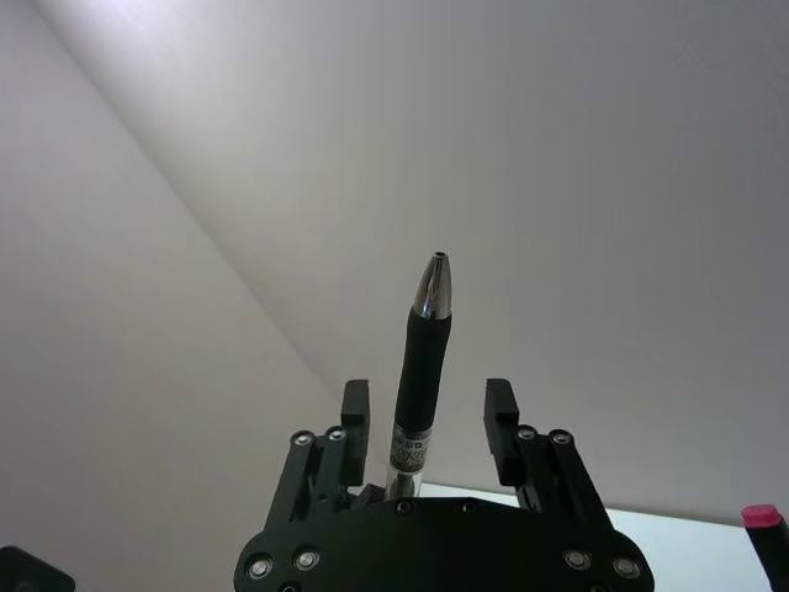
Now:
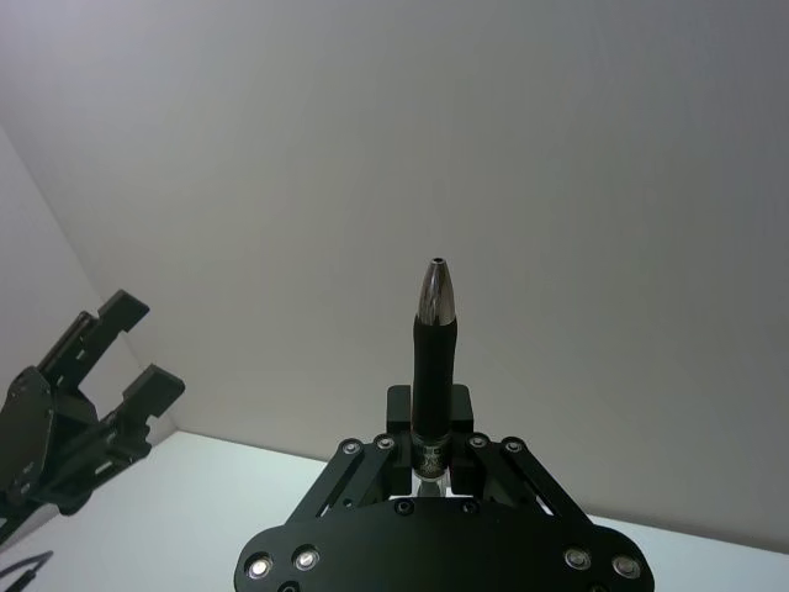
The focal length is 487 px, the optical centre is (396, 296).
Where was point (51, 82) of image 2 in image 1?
[245, 205]
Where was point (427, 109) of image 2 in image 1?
[567, 141]
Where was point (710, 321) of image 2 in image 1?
out of view
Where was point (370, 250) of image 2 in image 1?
[541, 287]
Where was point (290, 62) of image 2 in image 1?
[426, 136]
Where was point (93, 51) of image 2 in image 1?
[269, 173]
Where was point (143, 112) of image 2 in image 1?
[315, 211]
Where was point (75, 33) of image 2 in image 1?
[256, 164]
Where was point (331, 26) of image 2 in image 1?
[455, 94]
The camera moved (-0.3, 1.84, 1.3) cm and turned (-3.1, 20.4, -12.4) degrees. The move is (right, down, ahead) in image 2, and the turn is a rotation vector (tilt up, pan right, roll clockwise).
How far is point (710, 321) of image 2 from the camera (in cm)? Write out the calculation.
Match in image 1: out of view, so can't triangulate
Estimated depth ≈ 26.6 cm
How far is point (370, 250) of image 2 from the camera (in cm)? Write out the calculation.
Match in image 1: (541, 287)
Lens distortion: small
With the camera's turn undone = (541, 287) rotated by (3.1, -20.4, 12.4) degrees = (366, 273)
Shift in y = 273 - 250 = 23 px
Pixels from centre = 273 - 296 = -23 px
Depth = (focal length * move down - pixels from centre * move ahead) / shift = (487 * 1.84 - (-23) * 1.3) / 23 = (896.08 - (-29.9)) / 23 = 925.98 / 23 = 40.3 cm
